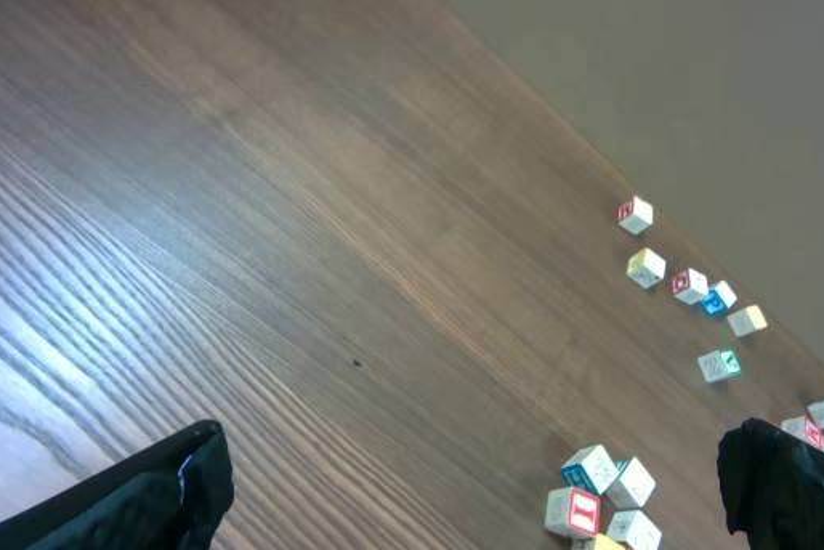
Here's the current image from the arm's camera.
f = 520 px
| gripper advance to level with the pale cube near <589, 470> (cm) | 23 |
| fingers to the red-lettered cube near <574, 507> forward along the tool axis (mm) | 203 |
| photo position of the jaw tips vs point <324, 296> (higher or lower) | lower |
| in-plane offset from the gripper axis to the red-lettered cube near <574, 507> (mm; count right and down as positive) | 68, 270 |
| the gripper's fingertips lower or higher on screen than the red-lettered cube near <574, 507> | higher |
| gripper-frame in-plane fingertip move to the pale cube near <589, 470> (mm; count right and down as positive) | 83, 262 |
